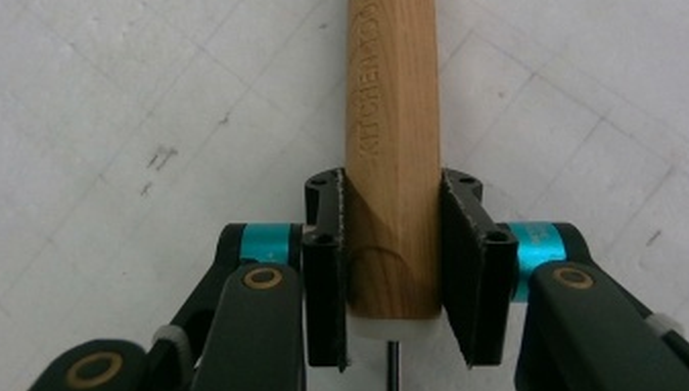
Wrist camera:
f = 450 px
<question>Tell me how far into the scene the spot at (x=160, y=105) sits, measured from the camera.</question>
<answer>12.5 centimeters.</answer>
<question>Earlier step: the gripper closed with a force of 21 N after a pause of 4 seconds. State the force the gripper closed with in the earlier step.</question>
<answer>The gripper closed with a force of 21 N.</answer>
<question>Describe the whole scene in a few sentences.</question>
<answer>A black robotic gripper with teal accents is closed around a brown wooden handle with lettering pressed into it. The handle has a white band at its lower end and extends out of the top of the view. Beneath it is a pale grey surface with faint lines and a few dark scuff marks.</answer>
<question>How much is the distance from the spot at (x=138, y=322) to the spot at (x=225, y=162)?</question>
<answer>4.9 centimeters.</answer>
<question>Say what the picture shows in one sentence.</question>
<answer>A black and teal gripper holds a wooden handle between its two jaws above a pale, scuffed surface.</answer>
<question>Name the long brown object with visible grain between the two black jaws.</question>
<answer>A wooden handle.</answer>
